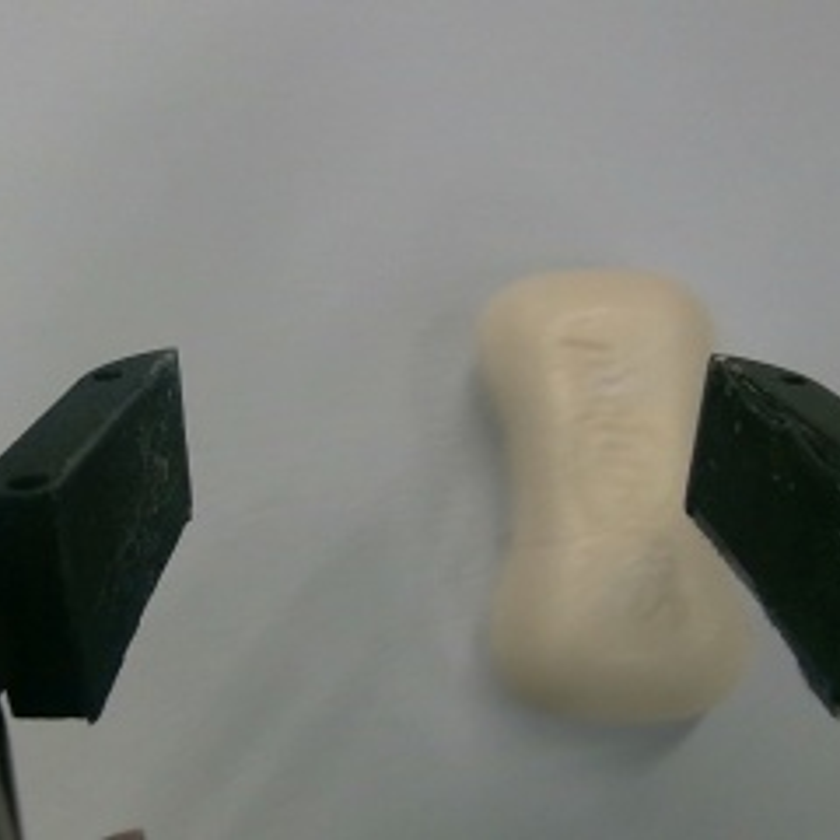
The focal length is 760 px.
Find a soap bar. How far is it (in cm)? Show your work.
Position in the image: (603, 526)
Endpoints: (608, 269), (620, 724)
Size in the image = √((620 - 608)² + (724 - 269)²) = 455 px
Real size ≈ 9.4 cm
Distance = focal length · real size / size in the image = 760 · 9.4 / 455 = 15.7 cm
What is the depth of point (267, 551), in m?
0.177
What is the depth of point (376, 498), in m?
0.180
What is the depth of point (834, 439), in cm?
8.1
